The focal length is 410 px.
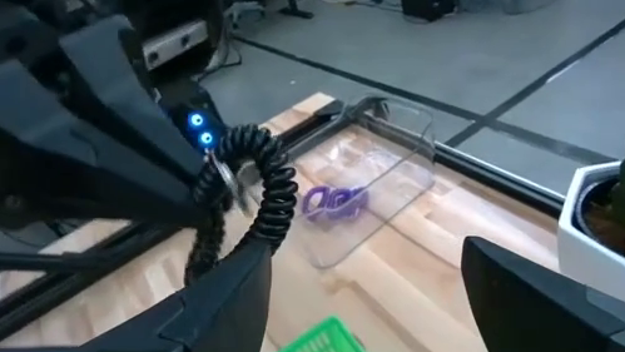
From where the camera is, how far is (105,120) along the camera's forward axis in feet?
0.472

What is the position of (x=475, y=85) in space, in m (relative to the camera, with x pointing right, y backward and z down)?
(1.015, -2.497, -0.561)

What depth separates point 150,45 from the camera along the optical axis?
185 mm

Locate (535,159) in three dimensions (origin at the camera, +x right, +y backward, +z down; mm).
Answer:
(1033, -1826, -75)

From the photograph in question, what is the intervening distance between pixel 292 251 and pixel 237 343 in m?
0.498

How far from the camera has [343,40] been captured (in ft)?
12.605

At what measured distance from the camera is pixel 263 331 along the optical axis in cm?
9.6

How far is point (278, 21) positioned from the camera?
16.365ft

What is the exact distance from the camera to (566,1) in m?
3.048

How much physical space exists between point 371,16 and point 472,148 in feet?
8.457

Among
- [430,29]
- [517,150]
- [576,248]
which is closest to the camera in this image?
[576,248]

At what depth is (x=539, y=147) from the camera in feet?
6.190

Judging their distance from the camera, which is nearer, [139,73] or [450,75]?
[139,73]

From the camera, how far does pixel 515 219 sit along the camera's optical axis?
49.3 cm

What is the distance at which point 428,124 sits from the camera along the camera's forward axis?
21.96 inches

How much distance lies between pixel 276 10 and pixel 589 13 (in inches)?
140.09

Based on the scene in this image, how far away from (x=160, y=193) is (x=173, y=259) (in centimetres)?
54.5

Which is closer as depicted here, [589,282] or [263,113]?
[589,282]

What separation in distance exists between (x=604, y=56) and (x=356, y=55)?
1794 millimetres

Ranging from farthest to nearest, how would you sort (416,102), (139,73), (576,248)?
(416,102), (576,248), (139,73)

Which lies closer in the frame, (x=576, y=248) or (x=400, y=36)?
(x=576, y=248)

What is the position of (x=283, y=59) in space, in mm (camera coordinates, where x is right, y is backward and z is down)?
(-264, -3876, -1087)

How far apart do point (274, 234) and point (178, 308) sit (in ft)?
0.176
